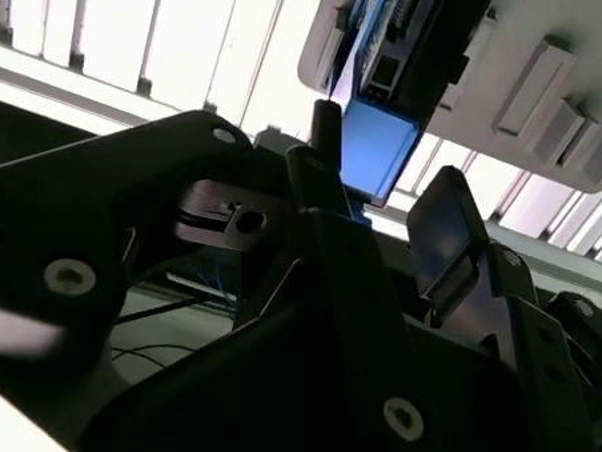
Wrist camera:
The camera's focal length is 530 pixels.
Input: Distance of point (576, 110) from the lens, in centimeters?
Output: about 27.8 cm
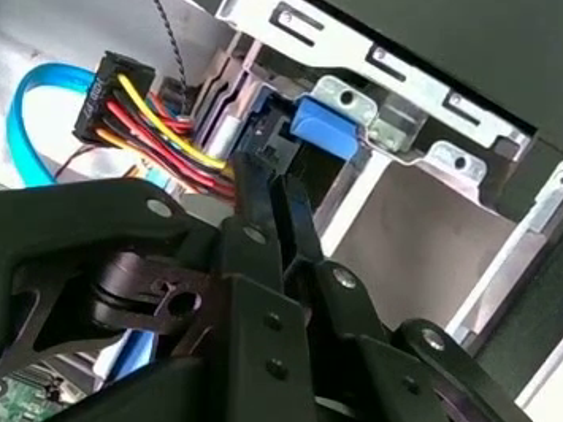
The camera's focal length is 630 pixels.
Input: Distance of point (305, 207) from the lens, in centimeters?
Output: about 15.0 cm
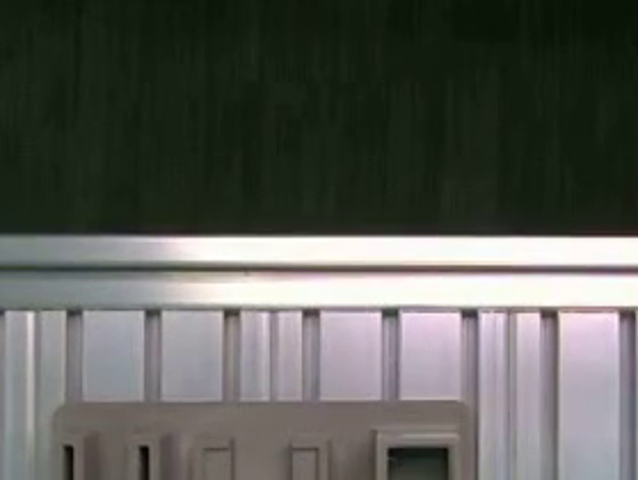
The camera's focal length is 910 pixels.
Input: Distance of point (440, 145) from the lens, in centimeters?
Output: about 129.7 cm
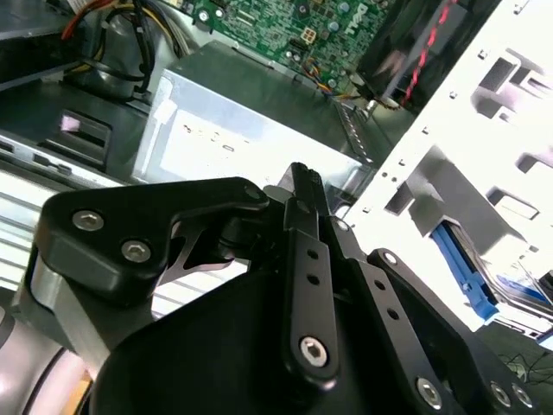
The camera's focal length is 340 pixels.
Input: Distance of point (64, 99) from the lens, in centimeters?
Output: about 30.9 cm
